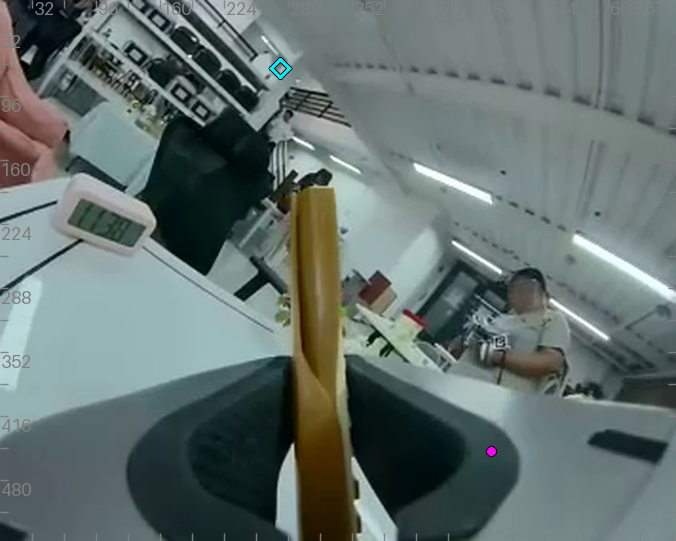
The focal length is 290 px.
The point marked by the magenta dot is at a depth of 0.06 m.
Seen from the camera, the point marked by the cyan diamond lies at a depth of 3.11 m.
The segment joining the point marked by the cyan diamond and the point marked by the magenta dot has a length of 4.11 m.
